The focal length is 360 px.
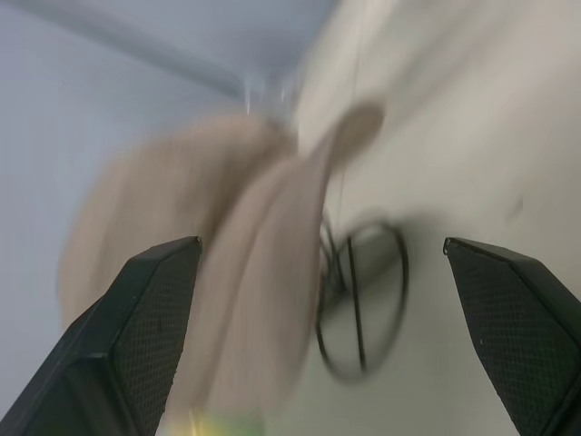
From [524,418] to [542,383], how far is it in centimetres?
1.0

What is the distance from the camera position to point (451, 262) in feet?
0.334

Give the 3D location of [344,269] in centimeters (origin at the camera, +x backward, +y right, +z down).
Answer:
(-30.8, 4.6, 4.3)

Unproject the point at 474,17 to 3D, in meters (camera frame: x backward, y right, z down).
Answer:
(-0.255, 0.132, -0.145)

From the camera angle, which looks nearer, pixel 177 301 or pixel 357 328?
pixel 177 301

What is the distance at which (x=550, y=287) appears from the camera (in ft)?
0.227

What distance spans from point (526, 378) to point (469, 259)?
0.031 m

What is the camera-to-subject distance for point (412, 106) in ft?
0.966

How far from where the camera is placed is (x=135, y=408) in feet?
0.205

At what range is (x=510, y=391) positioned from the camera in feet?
0.247

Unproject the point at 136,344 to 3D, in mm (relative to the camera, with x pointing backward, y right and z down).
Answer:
(-63, -27, 22)

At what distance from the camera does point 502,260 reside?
0.078 meters

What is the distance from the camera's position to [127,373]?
0.060m

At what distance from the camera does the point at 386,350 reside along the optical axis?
0.225 m

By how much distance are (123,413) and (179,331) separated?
0.026 m

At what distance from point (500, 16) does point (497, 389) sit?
243mm

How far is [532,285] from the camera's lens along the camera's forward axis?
0.228 feet

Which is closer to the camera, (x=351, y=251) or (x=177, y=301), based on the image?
(x=177, y=301)

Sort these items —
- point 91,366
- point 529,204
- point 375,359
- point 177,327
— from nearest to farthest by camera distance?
point 91,366 < point 177,327 < point 529,204 < point 375,359

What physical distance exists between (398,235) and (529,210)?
0.094 meters

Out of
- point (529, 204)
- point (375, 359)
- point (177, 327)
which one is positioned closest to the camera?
point (177, 327)
